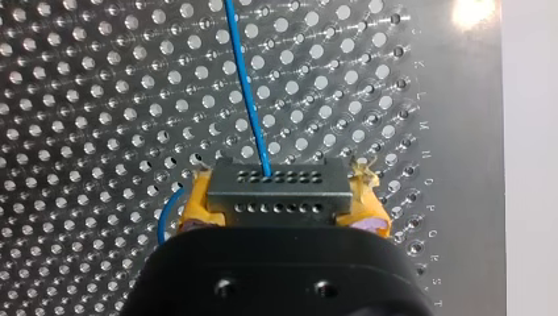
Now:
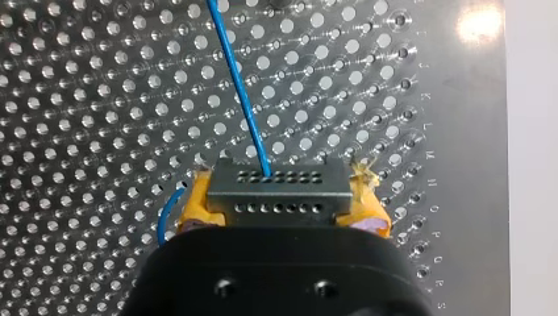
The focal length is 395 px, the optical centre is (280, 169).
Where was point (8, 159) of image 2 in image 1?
[2, 161]
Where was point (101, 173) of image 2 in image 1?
[96, 174]
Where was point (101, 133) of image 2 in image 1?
[95, 134]
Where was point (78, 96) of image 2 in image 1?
[71, 97]
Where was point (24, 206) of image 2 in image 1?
[19, 207]
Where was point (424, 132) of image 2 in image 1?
[420, 131]
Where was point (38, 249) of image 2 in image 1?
[34, 251]
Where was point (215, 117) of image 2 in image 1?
[209, 118]
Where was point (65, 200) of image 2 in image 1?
[60, 202]
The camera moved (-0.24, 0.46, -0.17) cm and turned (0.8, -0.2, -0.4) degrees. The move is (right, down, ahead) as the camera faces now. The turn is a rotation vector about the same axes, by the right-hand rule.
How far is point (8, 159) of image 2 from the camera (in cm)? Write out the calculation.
In image 1: (2, 161)
Lens distortion: small
Without the rotation = (2, 161) rotated by (-0.8, 0.2, 0.4) degrees = (4, 165)
Parallax in y = 165 - 159 = 6 px, too small to triangulate
Depth ≈ 32.9 cm
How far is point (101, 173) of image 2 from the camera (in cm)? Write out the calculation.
In image 1: (96, 174)
Lens distortion: small
Without the rotation = (96, 174) rotated by (-0.8, 0.2, 0.4) degrees = (98, 178)
Parallax in y = 178 - 173 = 5 px, too small to triangulate
Depth ≈ 32.8 cm
